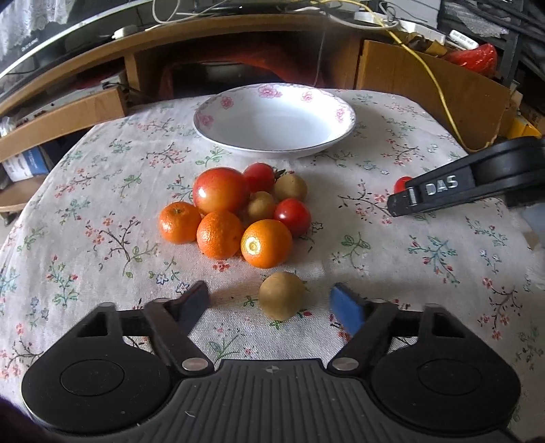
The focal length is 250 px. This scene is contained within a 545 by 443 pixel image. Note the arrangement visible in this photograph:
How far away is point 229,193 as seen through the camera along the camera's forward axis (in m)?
0.177

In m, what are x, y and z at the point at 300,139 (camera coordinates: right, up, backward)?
(0.031, 0.099, -0.266)

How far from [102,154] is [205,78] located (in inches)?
10.74

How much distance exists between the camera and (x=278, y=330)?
14.5cm

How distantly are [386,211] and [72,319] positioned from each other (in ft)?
0.883

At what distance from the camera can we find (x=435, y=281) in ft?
0.522

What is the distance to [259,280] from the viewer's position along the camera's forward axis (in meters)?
0.168

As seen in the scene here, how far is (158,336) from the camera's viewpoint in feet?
0.232

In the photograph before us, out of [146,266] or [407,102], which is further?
[407,102]

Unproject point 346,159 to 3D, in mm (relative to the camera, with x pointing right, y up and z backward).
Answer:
(78, 74, -251)

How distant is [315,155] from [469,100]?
1.473 feet

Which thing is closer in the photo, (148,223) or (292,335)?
(292,335)

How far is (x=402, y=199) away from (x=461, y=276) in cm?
8.0

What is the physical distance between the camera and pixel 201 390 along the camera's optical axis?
49mm

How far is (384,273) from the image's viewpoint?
0.168 meters

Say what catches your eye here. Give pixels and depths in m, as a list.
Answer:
- brown round fruit [281,300]: 0.138 m
- empty white floral bowl [204,119]: 0.265 m
- wooden desk [102,57]: 0.270 m

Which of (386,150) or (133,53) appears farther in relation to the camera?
(133,53)

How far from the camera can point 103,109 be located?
32.5 cm
